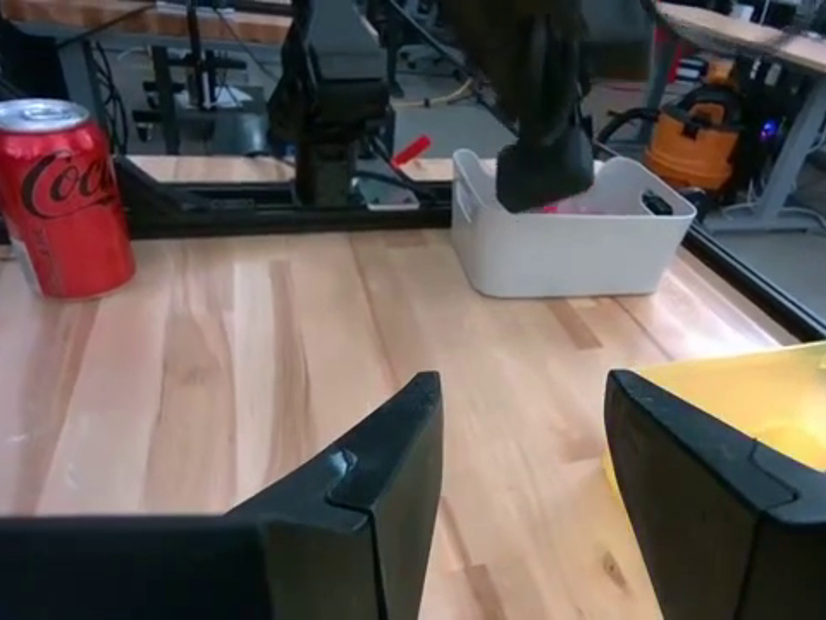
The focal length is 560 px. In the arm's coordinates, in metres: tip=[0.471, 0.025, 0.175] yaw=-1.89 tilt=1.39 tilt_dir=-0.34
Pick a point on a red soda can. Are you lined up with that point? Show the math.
Red soda can: at (47, 161)
Where the gripper would land if it went straight down: below the picture
Error right in the picture: about -0.266 m
Error up in the picture: about 0.242 m
Picture right, in the arm's axes = (cos(yaw), sin(yaw)) = (cos(-1.89), sin(-1.89)) = (-0.314, -0.949)
Picture up, in the arm's axes = (-sin(yaw), cos(yaw)) = (0.949, -0.314)
Move = error right * picture right + error up * picture up = -0.266 * (-0.314, -0.949) + 0.242 * (0.949, -0.314) = (0.313, 0.176) m
New position = tip + move = (0.471, 0.025) + (0.313, 0.176) = (0.784, 0.201) m
Length of the move = sqrt(0.313^2 + 0.176^2) = 0.359 m
Lined up (within 0.02 m)? 0.359 >= 0.02, so no
